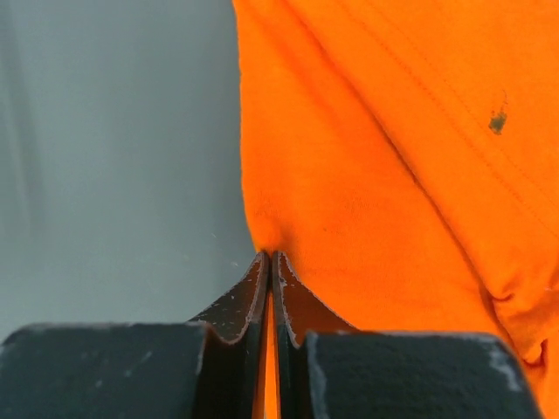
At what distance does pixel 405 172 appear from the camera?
0.142m

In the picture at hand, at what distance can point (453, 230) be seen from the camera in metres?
0.141

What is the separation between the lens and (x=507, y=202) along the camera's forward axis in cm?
13.8

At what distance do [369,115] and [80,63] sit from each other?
0.415ft

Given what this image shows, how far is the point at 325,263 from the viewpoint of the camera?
146 mm

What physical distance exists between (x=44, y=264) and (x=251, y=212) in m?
0.105

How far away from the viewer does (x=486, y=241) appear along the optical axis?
138 mm

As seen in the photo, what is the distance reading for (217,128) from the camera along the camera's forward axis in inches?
5.74

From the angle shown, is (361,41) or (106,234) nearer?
(361,41)

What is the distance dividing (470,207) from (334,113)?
67 millimetres

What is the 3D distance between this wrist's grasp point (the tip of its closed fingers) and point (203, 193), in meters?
0.041

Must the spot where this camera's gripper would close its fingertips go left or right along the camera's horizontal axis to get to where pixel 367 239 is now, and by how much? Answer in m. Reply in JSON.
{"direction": "right", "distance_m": 0.041}

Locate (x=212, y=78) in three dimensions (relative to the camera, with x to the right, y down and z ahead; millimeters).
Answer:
(-28, -56, 143)

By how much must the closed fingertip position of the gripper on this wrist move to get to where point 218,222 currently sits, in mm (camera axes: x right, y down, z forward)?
(-23, -16, 2)

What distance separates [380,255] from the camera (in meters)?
0.145

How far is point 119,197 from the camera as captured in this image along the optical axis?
15.4cm

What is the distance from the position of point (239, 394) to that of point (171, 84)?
129 millimetres

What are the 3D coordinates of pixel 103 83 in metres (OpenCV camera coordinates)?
(-0.077, -0.056, 0.148)

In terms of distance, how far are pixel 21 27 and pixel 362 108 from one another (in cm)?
15.1

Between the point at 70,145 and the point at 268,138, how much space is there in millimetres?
91

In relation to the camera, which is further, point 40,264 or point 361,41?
point 40,264

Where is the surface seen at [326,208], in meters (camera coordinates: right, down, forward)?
(0.019, -0.002, 0.142)

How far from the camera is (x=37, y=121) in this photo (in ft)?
0.501

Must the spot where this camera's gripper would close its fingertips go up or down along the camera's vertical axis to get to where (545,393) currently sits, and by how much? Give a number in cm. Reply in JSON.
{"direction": "down", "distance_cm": 5.7}
